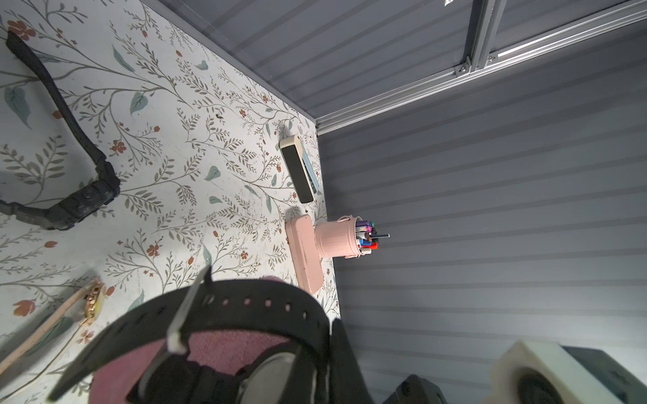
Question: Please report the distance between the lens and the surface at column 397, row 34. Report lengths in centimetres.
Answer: 46.2 centimetres.

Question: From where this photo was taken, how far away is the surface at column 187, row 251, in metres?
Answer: 0.298 metres.

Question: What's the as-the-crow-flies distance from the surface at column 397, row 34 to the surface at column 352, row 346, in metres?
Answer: 0.780 metres.

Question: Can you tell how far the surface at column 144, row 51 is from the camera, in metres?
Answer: 0.288 metres.

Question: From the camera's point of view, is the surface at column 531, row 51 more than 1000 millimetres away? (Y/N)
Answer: N.

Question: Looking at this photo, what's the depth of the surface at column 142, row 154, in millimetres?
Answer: 269 millimetres.

